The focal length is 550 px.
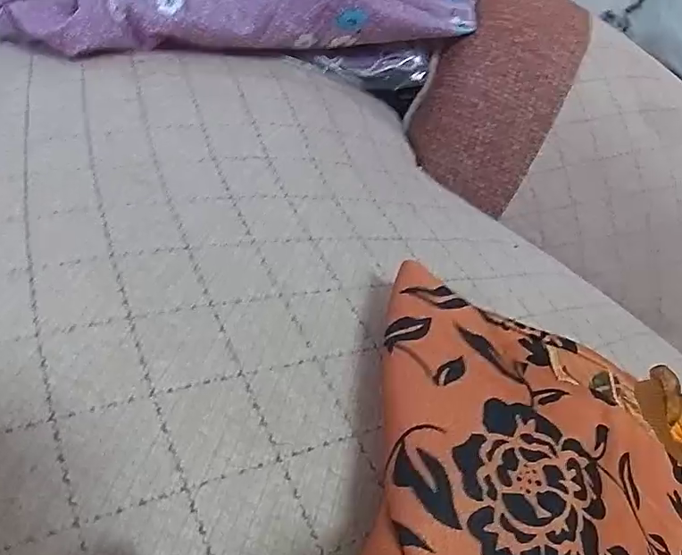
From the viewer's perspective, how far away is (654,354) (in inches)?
15.65

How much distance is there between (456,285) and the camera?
0.995 feet

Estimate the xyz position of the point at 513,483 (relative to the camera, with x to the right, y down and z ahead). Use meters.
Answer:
(0.057, 0.065, 0.164)

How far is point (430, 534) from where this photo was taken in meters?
0.14

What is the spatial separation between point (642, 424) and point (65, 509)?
280mm

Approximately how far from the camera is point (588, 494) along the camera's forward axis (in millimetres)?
171

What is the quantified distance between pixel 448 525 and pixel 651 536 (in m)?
0.11

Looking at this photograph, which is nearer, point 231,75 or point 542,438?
point 542,438

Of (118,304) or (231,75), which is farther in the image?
(231,75)

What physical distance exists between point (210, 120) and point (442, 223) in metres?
0.16

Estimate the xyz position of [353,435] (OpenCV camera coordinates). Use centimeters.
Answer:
(0.5, 5.5, 18.8)

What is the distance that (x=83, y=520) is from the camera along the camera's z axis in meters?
0.12

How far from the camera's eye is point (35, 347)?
0.523ft

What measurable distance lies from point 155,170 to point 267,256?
7.7 centimetres

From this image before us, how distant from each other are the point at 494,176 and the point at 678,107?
0.20 meters

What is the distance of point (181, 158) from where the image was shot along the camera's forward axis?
0.924 ft

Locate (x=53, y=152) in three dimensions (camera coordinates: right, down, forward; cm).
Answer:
(-14.0, -7.1, 24.5)

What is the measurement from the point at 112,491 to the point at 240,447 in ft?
0.14

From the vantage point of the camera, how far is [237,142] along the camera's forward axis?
31.5 centimetres

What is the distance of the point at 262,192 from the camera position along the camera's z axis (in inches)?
11.32

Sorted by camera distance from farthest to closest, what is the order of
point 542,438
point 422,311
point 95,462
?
point 422,311 > point 542,438 > point 95,462

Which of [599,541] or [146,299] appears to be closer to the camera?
[599,541]

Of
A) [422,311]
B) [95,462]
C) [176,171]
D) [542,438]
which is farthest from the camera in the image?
[176,171]
